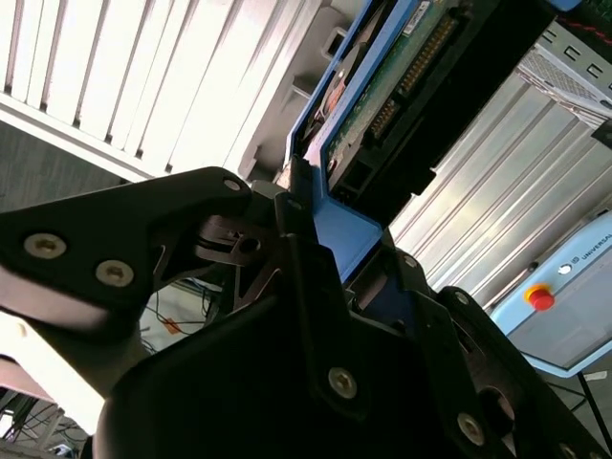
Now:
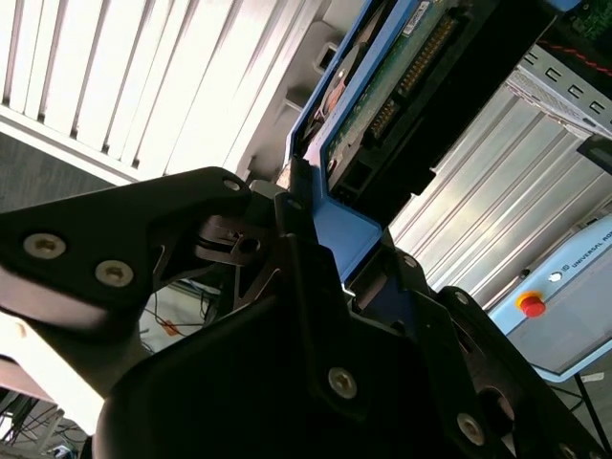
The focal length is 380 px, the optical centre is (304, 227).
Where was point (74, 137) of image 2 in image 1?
[77, 126]
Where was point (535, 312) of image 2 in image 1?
[543, 305]
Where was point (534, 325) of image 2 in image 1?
[541, 319]
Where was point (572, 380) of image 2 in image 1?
[576, 377]
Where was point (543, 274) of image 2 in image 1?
[552, 267]
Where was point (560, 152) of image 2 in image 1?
[569, 143]
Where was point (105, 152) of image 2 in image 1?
[108, 142]
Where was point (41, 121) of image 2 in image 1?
[44, 110]
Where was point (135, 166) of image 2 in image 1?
[138, 157]
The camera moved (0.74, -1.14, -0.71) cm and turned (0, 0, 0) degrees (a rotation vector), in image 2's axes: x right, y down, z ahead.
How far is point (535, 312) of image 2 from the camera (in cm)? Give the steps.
Match in image 1: (543, 305)
Lens distortion: small
With the camera's turn undone = (543, 305) rotated by (0, 0, 0) degrees = (543, 305)
Shift in x = 543 - 535 = 8 px, too small to triangulate
Depth ≈ 52.0 cm
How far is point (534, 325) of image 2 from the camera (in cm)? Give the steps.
Match in image 1: (541, 319)
Lens distortion: small
With the camera's turn undone = (541, 319) rotated by (0, 0, 0) degrees = (541, 319)
Shift in x = 541 - 534 = 7 px, too small to triangulate
Depth ≈ 57.4 cm
